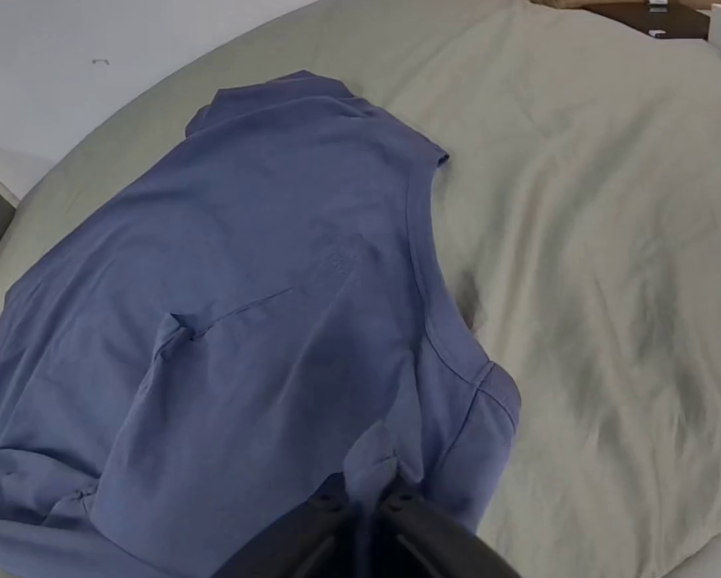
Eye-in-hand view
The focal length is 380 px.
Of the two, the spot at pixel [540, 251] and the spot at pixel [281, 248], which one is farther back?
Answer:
the spot at pixel [281, 248]
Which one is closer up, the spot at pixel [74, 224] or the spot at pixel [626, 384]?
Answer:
the spot at pixel [626, 384]
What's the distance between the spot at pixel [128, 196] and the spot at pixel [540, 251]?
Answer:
43.9 centimeters
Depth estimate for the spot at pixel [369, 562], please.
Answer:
7.6 centimeters
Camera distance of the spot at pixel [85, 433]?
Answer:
23.3 centimeters
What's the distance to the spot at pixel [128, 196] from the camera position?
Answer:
39.6 centimeters
